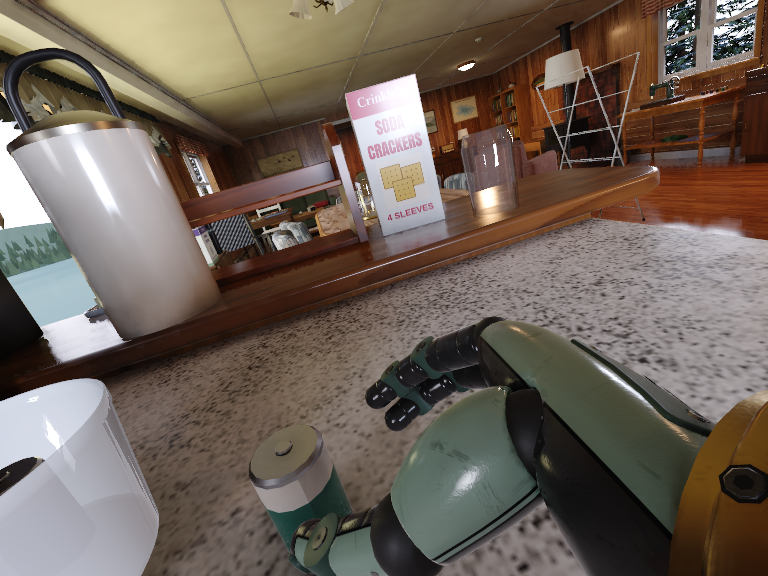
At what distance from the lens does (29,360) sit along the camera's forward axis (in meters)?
0.471

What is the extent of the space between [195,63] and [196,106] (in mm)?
1433

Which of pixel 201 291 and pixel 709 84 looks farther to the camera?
pixel 709 84

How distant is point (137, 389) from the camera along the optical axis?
39.2 centimetres

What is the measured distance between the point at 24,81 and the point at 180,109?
194.5cm

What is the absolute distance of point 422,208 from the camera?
593 millimetres

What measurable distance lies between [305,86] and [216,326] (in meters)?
5.232

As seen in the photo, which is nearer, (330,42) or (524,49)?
(330,42)

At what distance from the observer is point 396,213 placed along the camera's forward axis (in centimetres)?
59.2

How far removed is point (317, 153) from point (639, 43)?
595.9cm

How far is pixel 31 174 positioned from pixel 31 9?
2315 mm

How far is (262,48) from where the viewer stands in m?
3.116

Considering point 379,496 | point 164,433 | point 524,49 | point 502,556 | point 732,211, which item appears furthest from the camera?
point 524,49

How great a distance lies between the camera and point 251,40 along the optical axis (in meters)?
2.893

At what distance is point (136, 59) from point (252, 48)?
902 millimetres

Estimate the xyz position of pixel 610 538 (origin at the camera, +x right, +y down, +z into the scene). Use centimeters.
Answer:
(3.1, 3.4, 4.8)

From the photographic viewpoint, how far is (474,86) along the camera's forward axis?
8.308m

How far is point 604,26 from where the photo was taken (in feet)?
17.457

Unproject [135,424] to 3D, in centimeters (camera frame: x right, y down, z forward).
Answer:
(-22.8, 12.5, 32.3)

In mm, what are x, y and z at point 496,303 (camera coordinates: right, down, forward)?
(113, 16, 354)

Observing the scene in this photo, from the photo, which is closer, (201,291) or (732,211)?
(201,291)

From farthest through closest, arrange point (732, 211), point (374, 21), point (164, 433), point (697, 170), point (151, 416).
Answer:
point (697, 170)
point (374, 21)
point (732, 211)
point (151, 416)
point (164, 433)

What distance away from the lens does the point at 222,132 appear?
18.963 ft
